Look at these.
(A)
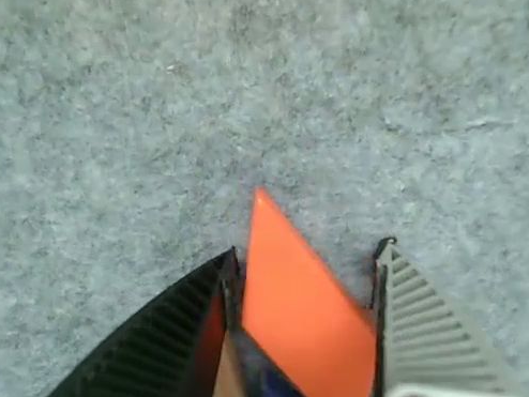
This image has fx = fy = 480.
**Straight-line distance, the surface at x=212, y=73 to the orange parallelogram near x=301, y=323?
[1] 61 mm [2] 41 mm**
1

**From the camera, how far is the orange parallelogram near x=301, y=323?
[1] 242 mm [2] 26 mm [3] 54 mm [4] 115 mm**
4

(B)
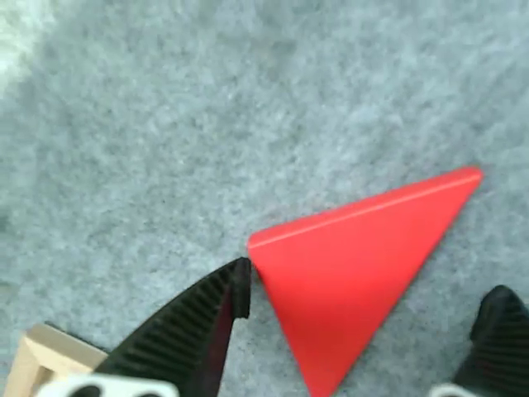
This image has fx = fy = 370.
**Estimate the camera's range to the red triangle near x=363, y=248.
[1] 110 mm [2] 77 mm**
1

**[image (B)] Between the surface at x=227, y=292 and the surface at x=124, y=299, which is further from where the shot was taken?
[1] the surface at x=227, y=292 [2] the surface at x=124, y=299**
2

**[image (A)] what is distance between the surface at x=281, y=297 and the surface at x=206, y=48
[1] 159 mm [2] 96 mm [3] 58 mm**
3

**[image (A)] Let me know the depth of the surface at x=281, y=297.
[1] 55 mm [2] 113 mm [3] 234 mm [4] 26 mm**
2

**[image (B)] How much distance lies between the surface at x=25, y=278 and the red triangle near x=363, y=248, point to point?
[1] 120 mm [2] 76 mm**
1

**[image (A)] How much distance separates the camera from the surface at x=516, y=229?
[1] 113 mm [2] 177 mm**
1

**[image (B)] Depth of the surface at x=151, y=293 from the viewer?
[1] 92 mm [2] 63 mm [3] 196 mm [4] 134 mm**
4

